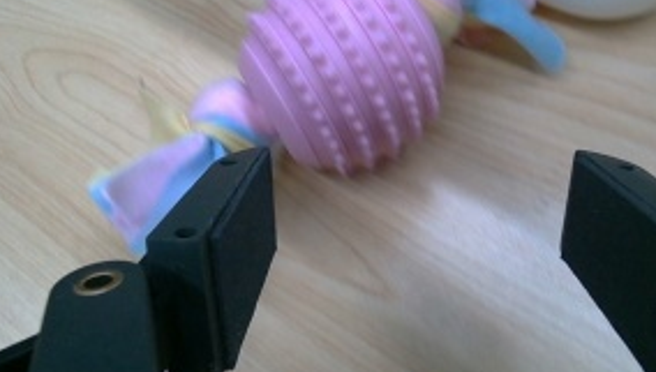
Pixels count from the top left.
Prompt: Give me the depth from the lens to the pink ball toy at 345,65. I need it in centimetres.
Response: About 11.9 centimetres

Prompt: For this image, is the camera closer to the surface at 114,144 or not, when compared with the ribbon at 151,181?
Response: No

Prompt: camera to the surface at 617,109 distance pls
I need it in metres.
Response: About 0.155 metres

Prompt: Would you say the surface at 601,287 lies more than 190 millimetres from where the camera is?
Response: No

